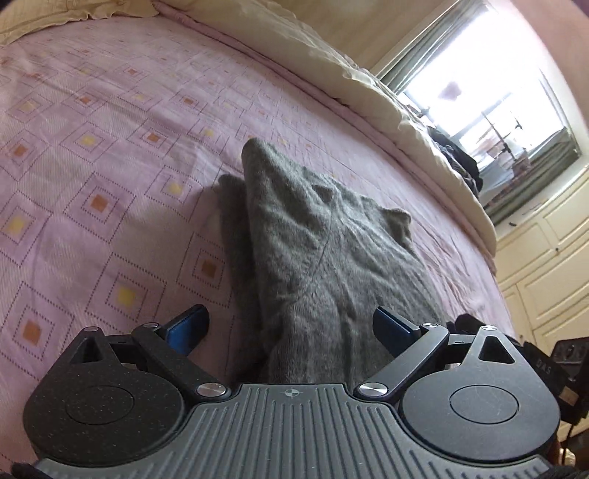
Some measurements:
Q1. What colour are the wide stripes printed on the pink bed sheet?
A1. The pink bed sheet doesn't have wide stripes; it is printed with a pattern of small squares.

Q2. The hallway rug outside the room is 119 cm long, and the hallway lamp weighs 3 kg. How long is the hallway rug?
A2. The hallway rug is 119 cm long.

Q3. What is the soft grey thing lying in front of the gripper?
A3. It is a grey knit garment.

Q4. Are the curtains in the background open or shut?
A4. Open

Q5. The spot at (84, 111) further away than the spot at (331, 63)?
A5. no

